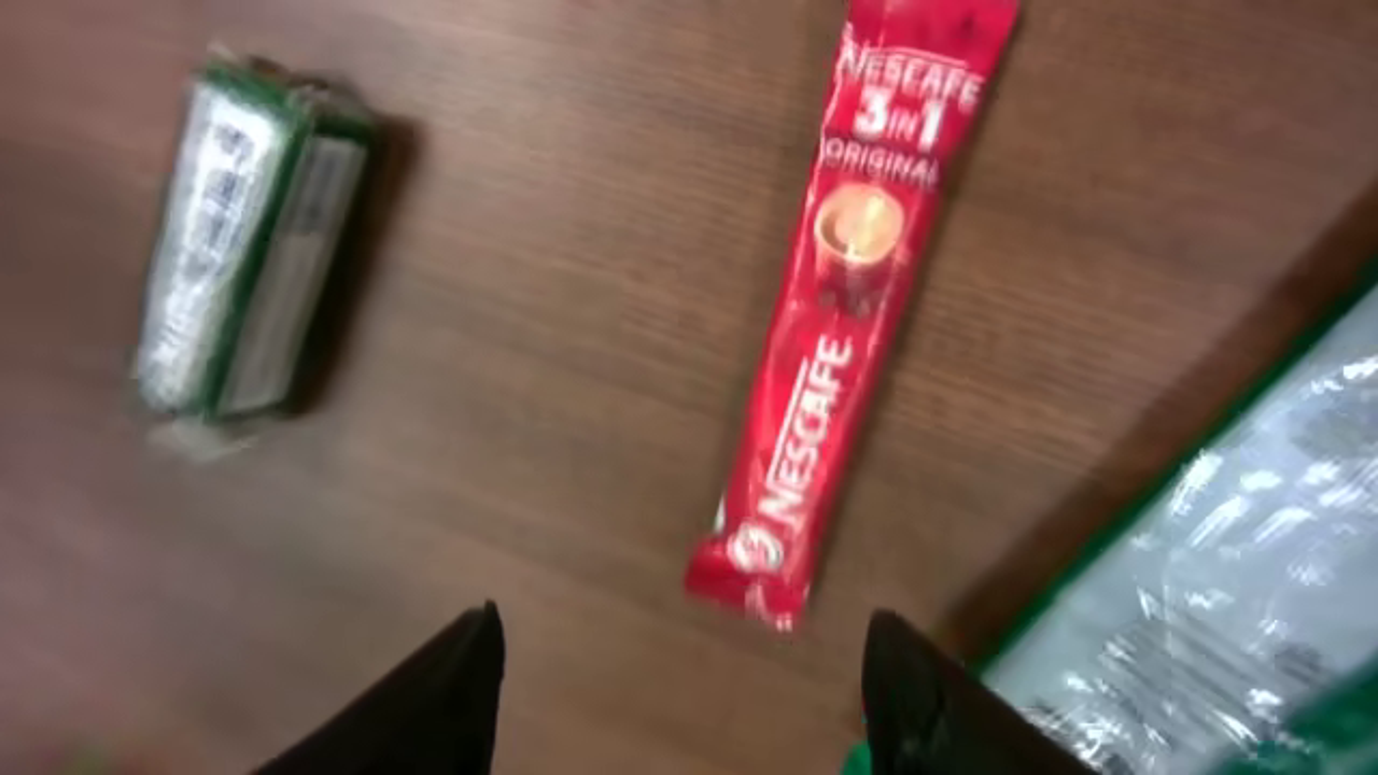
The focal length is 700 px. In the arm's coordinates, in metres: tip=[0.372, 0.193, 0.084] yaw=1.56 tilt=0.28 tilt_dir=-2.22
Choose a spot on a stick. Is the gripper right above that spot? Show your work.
Stick: at (849, 323)
Spot straight below the gripper: (758, 443)
Offset right in the picture: about 0.020 m
Offset up in the picture: about 0.031 m
Picture right, in the arm's axes = (cos(yaw), sin(yaw)) = (cos(1.56), sin(1.56)) = (0.011, 1.000)
Picture up, in the arm's axes = (-sin(yaw), cos(yaw)) = (-1.000, 0.011)
Move = offset right * picture right + offset up * picture up = 0.020 * (0.011, 1.000) + 0.031 * (-1.000, 0.011) = (-0.031, 0.020) m
Goal = tip + move = (0.372, 0.193) + (-0.031, 0.020) = (0.341, 0.213) m
Distance to move = sqrt((-0.031)^2 + 0.020^2) = 0.037 m
Lined up (within 0.02 m)? 0.037 >= 0.02, so no
